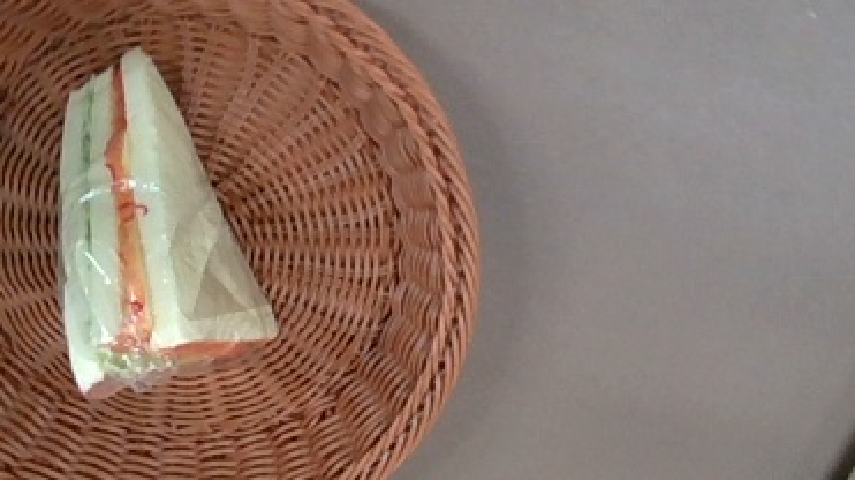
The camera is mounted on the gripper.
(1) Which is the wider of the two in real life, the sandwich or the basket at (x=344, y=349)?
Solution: The basket
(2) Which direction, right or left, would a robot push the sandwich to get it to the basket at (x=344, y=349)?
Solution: Right
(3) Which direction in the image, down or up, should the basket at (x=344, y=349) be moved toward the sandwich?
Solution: Up
